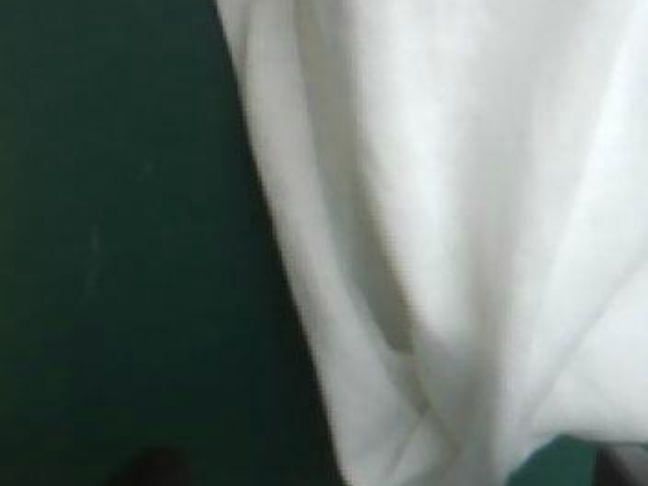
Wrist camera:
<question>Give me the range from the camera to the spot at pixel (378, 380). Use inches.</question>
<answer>5.0 in.</answer>
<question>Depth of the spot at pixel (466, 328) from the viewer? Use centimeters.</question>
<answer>11.2 cm.</answer>
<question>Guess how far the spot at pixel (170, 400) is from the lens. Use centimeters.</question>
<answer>14.5 cm.</answer>
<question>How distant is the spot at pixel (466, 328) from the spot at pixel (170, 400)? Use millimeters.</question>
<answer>55 mm.</answer>
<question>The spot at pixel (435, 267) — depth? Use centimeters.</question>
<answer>11.0 cm.</answer>
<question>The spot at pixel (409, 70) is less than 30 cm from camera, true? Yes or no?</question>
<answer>Yes.</answer>
